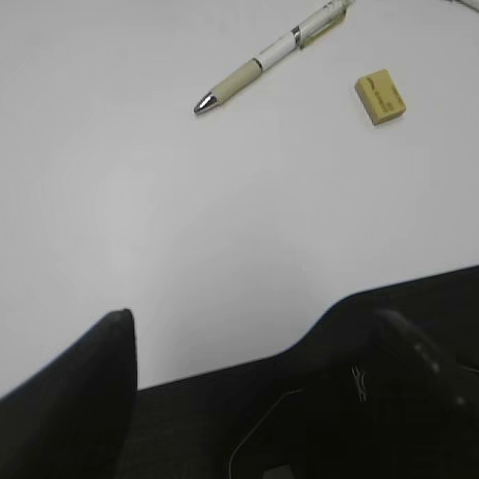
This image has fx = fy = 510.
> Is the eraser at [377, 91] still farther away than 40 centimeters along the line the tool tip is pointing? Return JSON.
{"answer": false}
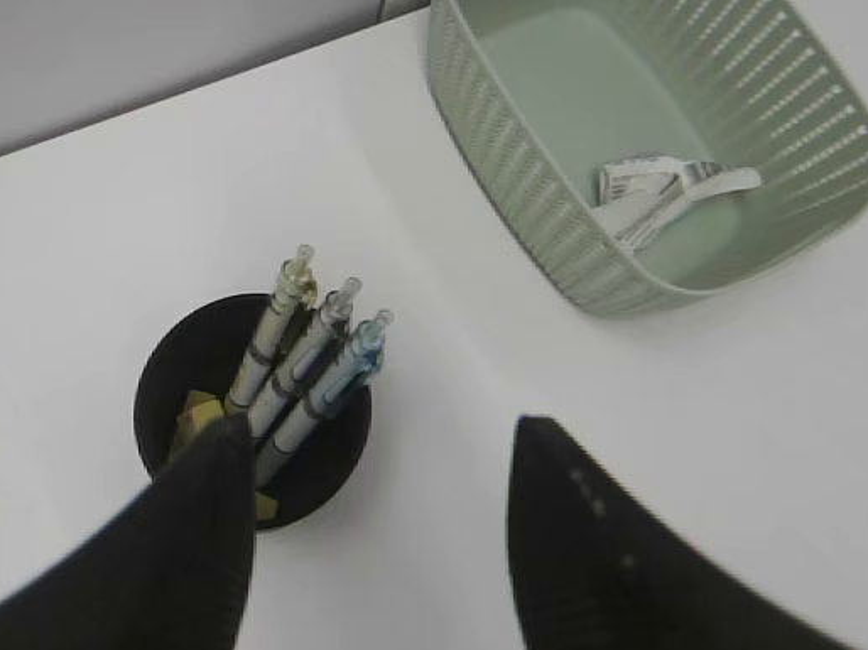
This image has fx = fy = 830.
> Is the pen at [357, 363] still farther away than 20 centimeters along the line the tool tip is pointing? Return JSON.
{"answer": false}
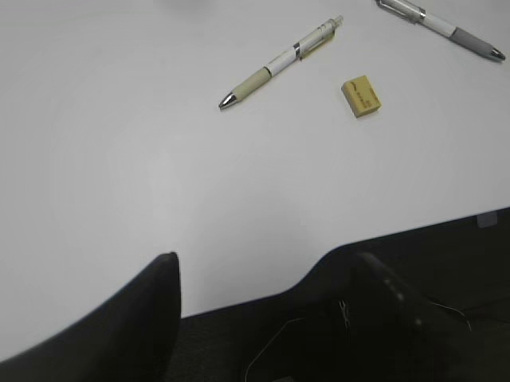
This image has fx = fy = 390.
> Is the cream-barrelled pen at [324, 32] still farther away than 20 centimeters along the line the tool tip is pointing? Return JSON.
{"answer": true}
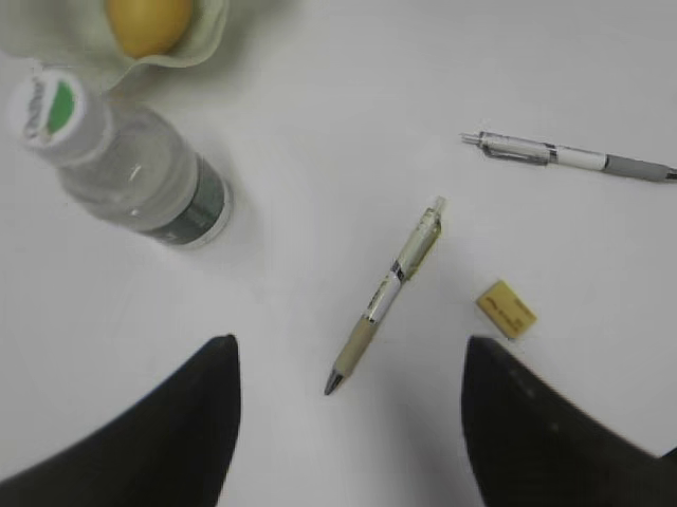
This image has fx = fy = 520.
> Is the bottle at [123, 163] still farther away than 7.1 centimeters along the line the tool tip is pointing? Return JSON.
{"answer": true}
